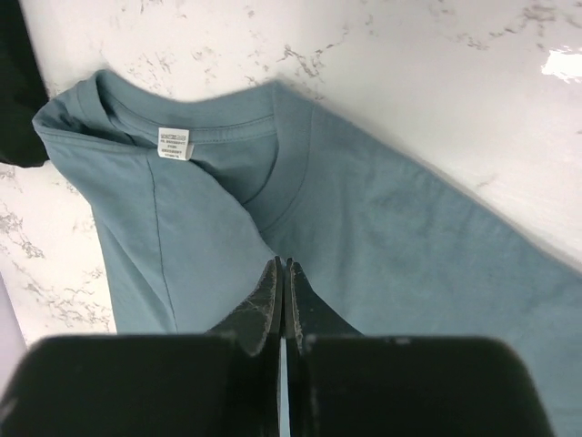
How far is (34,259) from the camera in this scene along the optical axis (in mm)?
461

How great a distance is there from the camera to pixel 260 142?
0.224m

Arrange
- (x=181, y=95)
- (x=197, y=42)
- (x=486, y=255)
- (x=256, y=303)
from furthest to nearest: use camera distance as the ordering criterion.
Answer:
1. (x=181, y=95)
2. (x=197, y=42)
3. (x=486, y=255)
4. (x=256, y=303)

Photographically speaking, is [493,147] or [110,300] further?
[110,300]

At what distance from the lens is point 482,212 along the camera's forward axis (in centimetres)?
18.0

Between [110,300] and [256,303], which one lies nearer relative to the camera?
[256,303]

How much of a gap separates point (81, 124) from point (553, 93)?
0.308 metres

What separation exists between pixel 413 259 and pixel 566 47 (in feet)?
0.397

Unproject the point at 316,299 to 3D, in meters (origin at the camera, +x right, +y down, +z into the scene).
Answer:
(0.008, 0.023, 0.101)

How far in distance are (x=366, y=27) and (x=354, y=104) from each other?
37mm

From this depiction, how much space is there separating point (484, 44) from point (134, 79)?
0.226m

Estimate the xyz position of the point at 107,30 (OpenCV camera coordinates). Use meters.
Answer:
(-0.130, -0.135, 0.252)

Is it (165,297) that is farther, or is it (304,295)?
(165,297)

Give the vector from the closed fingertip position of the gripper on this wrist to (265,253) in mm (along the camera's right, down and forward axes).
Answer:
(-14, 3, 99)

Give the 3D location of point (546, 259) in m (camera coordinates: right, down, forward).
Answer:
(0.129, 0.020, 0.176)

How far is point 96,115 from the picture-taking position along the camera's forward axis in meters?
0.268

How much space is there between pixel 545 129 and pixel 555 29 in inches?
1.57

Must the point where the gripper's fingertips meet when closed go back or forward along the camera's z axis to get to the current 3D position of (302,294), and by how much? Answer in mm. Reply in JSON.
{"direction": "back", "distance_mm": 45}

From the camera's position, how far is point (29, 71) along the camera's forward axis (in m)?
0.295

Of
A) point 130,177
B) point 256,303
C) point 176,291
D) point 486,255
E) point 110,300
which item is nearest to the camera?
point 256,303

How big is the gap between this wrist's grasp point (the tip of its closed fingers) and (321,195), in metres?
0.083

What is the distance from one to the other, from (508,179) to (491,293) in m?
0.066

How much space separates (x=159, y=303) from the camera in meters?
0.329

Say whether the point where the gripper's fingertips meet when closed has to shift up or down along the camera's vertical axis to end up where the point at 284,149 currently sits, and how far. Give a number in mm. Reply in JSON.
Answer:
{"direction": "up", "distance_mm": 63}

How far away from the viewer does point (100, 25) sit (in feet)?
0.831

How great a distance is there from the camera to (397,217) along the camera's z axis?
0.663ft

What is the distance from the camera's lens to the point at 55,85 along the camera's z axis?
30.3cm
